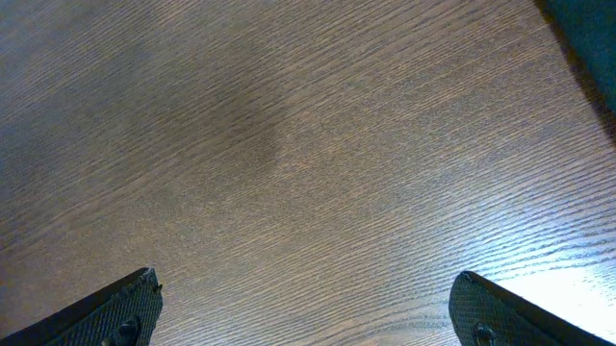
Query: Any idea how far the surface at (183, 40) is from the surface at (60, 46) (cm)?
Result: Approximately 10.6 cm
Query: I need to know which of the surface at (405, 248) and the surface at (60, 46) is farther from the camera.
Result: The surface at (60, 46)
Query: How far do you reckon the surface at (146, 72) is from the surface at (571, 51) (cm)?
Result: Approximately 28.5 cm
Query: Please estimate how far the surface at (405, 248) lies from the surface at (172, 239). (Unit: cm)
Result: Approximately 16.8 cm
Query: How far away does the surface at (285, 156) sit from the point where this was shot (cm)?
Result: Approximately 21.8 cm
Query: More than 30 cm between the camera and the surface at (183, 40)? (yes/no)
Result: No
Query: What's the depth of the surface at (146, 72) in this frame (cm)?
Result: Approximately 23.3 cm
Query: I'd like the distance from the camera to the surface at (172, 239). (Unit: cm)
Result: Approximately 23.3 cm
